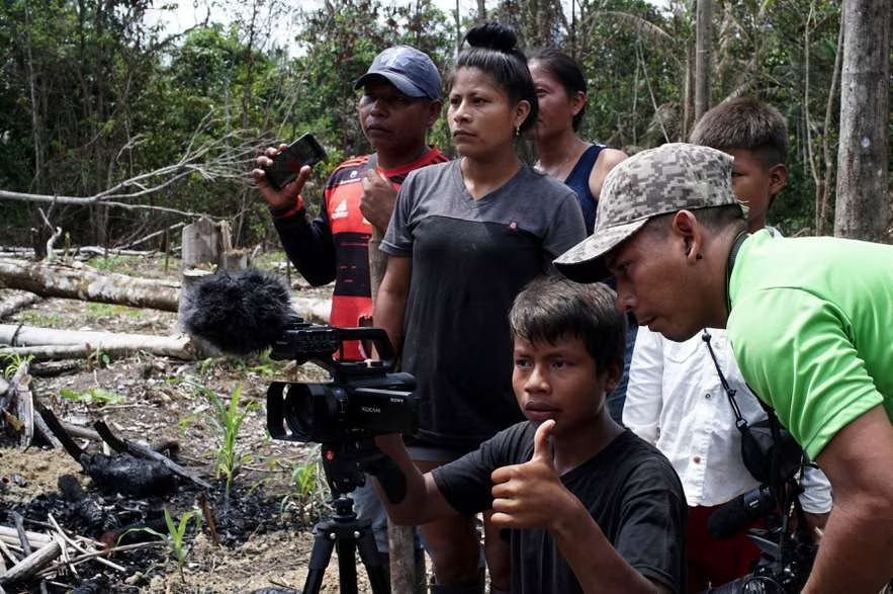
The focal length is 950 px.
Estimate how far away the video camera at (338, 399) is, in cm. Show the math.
Endpoints: (266, 393), (416, 392)
True span ~ 32.5 cm
Apparent span = sqrt((416 - 266)**2 + (393 - 392)**2) = 150 px
Distance = focal length * true span / apparent span = 950 * 32.5 / 150 = 205.8 cm
